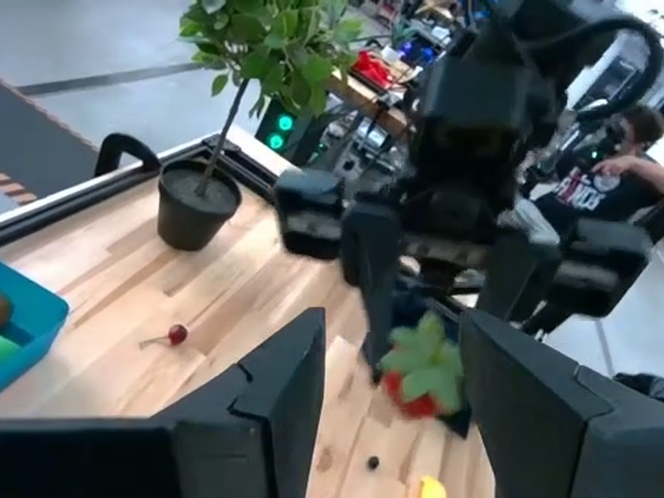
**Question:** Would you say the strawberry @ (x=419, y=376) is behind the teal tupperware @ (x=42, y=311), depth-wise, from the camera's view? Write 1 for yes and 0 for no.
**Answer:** 0

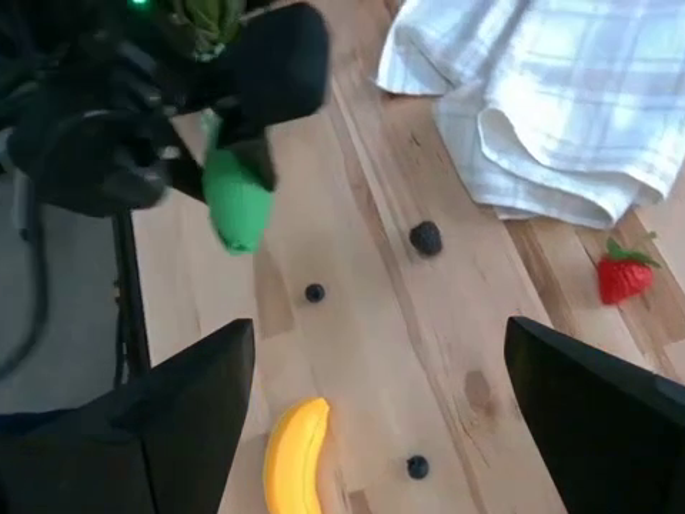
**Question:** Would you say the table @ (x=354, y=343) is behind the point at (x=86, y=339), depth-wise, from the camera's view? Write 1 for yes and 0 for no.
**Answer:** 0

